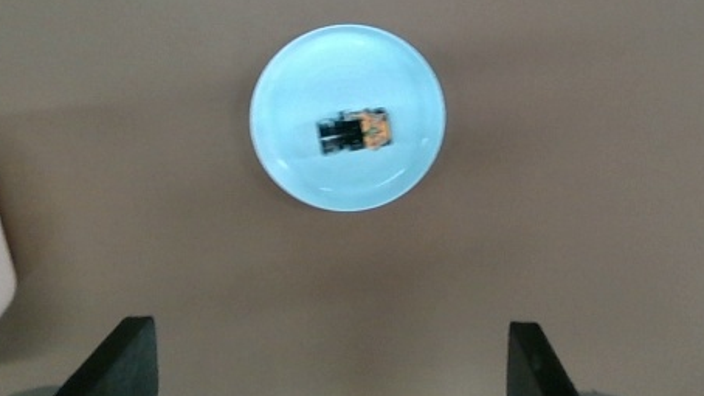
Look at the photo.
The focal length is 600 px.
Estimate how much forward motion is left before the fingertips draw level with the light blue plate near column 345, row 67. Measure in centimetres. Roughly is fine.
42
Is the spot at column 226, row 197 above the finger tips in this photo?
yes
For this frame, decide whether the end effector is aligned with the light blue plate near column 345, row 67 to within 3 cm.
no
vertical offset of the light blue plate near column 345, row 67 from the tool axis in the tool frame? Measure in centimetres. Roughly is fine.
6 up
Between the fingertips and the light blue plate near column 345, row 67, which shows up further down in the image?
the fingertips
